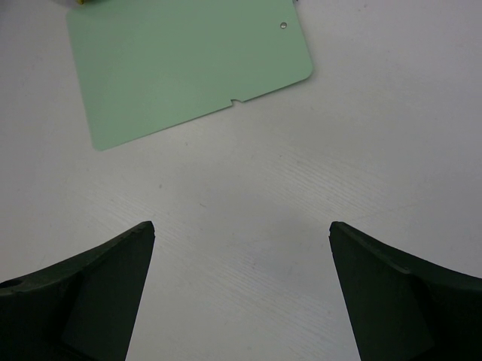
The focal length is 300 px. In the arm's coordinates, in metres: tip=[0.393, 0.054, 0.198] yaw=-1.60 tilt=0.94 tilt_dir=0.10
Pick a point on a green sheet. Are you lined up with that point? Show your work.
Green sheet: pixel (189, 68)
Where the gripper would land, going straight down: (273, 217)
Offset right in the image ≈ -0.106 m
Offset up in the image ≈ 0.196 m
Image right, in the arm's axes = (cos(yaw), sin(yaw)) = (cos(-1.60), sin(-1.60)) = (-0.029, -1.000)
Image up, in the arm's axes = (-sin(yaw), cos(yaw)) = (1.000, -0.029)
Move = offset right × image right + offset up × image up = -0.106 × (-0.029, -1.000) + 0.196 × (1.000, -0.029) = (0.199, 0.100) m
New position = tip + move = (0.393, 0.054) + (0.199, 0.100) = (0.592, 0.154) m
Length of the move = √(0.199² + 0.100²) = 0.223 m
Lined up (within 0.02 m)? 0.223 ≥ 0.02, so no
